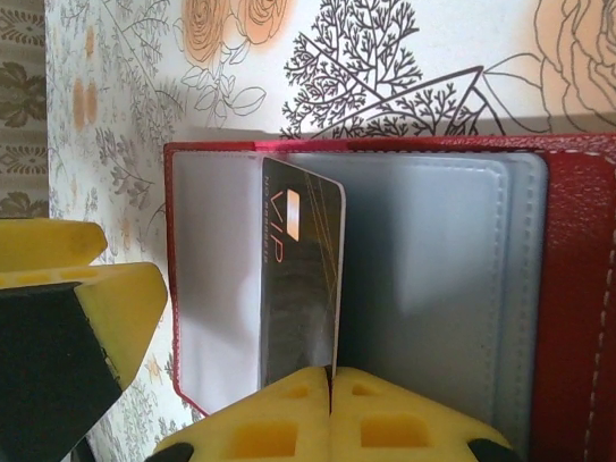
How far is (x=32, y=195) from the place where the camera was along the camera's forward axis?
20.68 inches

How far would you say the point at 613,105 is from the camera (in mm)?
61

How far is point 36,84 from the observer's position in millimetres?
495

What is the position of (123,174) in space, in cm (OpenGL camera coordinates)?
(-10.4, 3.2, -25.2)

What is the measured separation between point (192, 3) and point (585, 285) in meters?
0.165

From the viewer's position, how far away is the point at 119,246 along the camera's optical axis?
10.58 inches

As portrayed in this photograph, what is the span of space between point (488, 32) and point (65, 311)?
0.121 m

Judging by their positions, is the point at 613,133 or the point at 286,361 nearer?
the point at 613,133

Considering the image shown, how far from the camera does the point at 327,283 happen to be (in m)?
0.092

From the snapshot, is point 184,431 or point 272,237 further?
point 272,237

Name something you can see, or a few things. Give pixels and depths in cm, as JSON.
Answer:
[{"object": "open red card holder", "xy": [593, 290], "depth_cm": 6.1}]

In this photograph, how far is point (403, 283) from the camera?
0.086 m

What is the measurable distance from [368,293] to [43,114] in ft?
1.767

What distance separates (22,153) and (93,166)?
0.270 metres

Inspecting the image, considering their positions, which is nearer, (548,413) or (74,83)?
(548,413)

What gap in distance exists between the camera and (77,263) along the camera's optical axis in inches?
9.02

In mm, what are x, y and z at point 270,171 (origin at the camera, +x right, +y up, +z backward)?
(-10, 15, -115)

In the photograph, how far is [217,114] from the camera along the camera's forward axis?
0.158 metres
